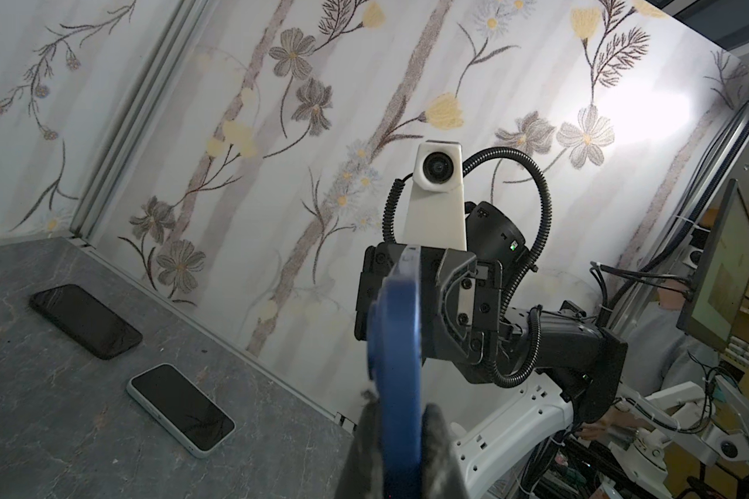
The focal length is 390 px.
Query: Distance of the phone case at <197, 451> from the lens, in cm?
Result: 51.2 centimeters
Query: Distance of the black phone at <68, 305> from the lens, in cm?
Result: 59.6 centimeters
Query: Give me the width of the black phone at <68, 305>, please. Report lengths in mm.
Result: 67 millimeters
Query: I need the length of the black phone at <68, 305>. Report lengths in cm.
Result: 15.2 centimeters
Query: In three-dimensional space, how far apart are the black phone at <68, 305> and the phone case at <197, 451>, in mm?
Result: 298 millimeters
